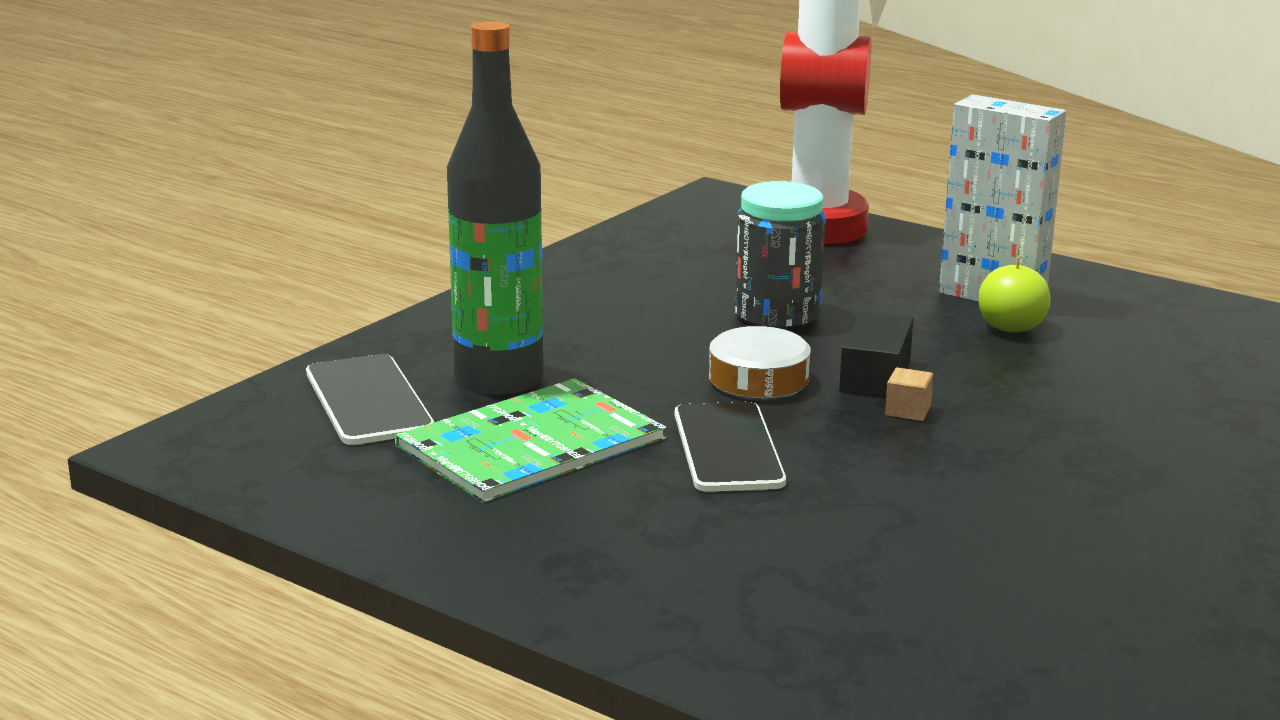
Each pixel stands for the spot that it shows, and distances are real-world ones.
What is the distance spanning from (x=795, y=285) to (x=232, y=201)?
2.622 m

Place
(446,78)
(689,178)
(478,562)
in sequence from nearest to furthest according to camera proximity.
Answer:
(478,562)
(689,178)
(446,78)

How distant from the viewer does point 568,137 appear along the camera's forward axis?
14.668 ft

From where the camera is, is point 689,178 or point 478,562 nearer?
point 478,562

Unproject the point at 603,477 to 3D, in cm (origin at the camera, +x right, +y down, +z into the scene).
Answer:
(-2.8, 8.9, 135.3)

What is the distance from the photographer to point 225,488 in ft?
4.369

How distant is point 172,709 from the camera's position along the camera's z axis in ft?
7.201

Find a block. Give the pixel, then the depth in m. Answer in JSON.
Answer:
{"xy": [874, 352], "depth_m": 1.477}

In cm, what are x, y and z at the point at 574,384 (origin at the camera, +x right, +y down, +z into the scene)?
(-5.4, 2.0, 148.5)

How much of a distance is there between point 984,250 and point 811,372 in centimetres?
24.6

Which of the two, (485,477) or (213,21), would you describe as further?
(213,21)

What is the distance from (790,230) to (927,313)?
6.84 inches

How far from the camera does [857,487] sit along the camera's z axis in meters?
1.342

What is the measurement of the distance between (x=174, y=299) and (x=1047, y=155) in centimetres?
223.0

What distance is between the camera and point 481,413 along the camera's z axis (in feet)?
4.698

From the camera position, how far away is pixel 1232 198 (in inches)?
160.18

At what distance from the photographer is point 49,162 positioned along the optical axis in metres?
4.243

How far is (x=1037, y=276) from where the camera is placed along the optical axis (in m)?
1.602
